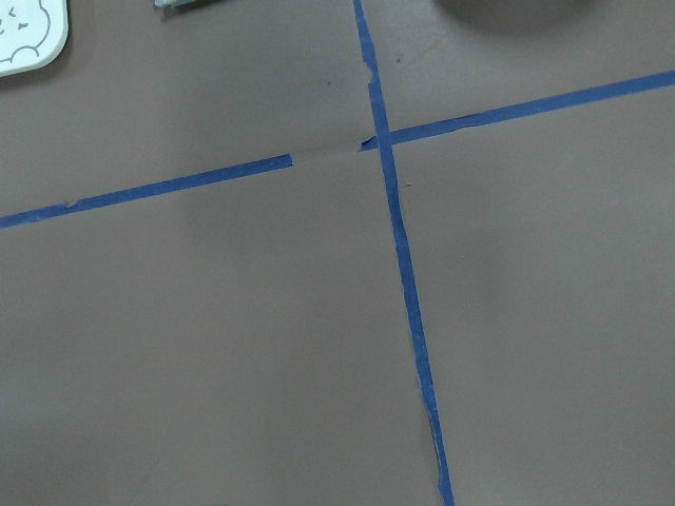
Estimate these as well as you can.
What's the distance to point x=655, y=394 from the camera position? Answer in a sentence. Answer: The estimated depth of point x=655, y=394 from the camera is 13.0 in.
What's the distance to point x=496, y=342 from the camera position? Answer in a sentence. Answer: The estimated depth of point x=496, y=342 from the camera is 13.7 in.
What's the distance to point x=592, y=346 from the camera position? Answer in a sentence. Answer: The estimated depth of point x=592, y=346 from the camera is 13.3 in.
